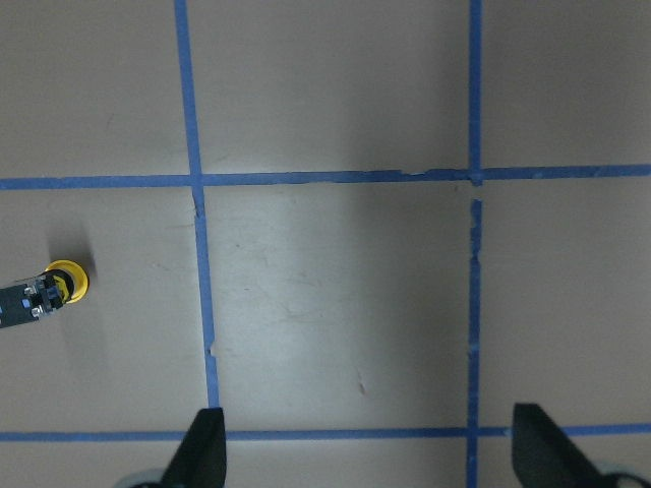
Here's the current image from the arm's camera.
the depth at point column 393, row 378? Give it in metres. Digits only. 0.440
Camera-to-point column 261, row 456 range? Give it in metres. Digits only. 0.454
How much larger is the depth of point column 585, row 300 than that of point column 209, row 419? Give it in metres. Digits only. 0.289
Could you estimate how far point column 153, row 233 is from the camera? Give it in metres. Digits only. 0.417
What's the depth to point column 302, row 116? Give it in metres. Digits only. 0.398
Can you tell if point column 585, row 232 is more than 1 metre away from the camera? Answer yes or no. no
